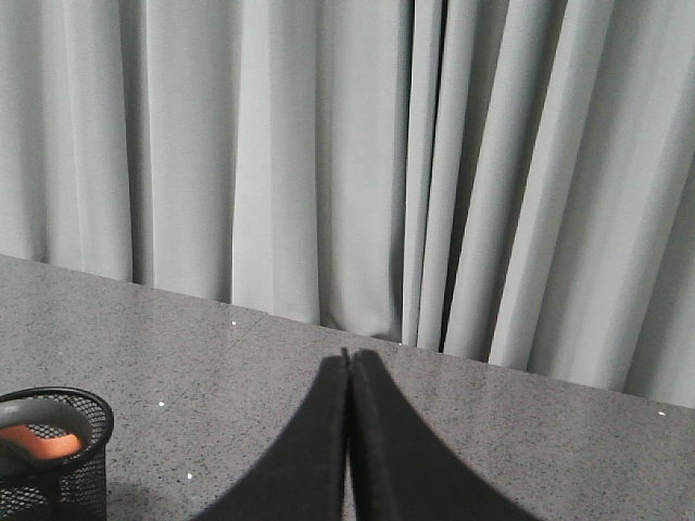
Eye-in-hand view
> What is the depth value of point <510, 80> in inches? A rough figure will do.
24 in.
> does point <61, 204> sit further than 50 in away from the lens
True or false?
False.
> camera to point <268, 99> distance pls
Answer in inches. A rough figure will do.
26 in.
